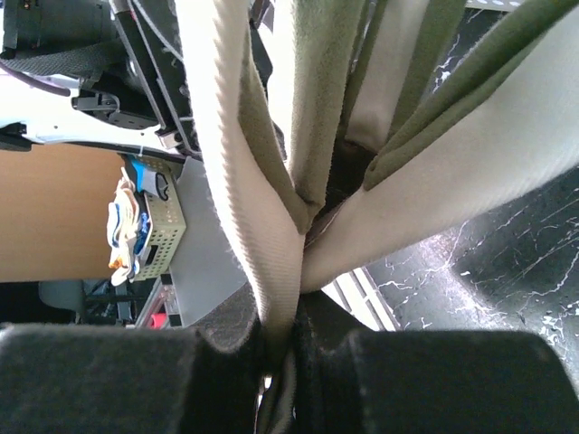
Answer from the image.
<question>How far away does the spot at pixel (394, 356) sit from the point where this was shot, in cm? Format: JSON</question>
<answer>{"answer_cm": 3.2}</answer>
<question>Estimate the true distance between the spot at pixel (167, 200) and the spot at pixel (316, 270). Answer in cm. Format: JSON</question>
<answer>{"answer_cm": 79.3}</answer>
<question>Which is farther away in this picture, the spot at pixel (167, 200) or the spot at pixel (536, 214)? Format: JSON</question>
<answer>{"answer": "spot at pixel (167, 200)"}</answer>
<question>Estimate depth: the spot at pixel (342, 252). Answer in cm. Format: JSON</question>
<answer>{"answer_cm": 9.8}</answer>
